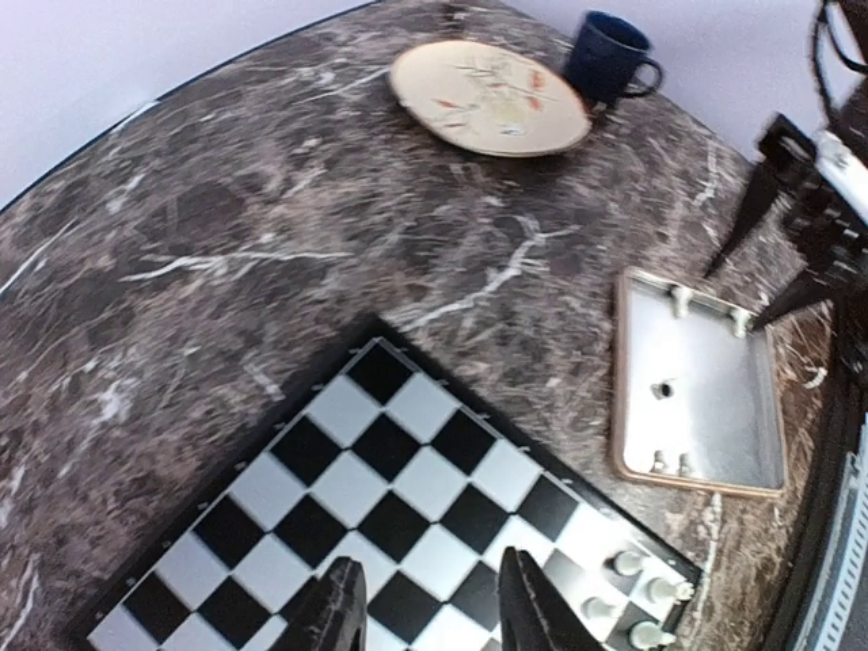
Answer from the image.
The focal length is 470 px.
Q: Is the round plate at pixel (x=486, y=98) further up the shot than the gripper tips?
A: yes
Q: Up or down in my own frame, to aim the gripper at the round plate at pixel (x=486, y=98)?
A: up
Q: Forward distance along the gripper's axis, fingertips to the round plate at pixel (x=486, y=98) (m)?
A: 0.423
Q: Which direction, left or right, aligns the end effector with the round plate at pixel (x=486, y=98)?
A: right
